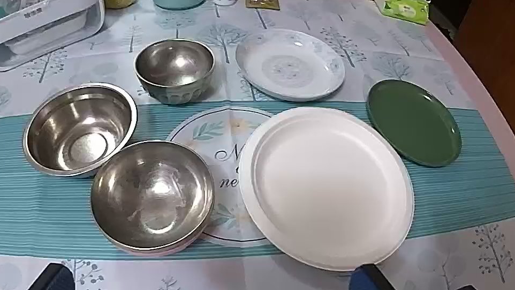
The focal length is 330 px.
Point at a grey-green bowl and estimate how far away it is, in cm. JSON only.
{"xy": [173, 68], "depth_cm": 46.4}
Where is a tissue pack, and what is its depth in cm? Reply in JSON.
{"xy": [401, 2], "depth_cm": 62.3}
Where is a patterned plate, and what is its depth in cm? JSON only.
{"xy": [288, 64], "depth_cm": 51.0}
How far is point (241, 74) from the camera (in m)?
0.504
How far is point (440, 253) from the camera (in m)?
0.336
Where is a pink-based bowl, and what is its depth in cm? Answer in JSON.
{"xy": [153, 196], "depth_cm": 35.1}
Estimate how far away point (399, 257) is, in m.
0.336
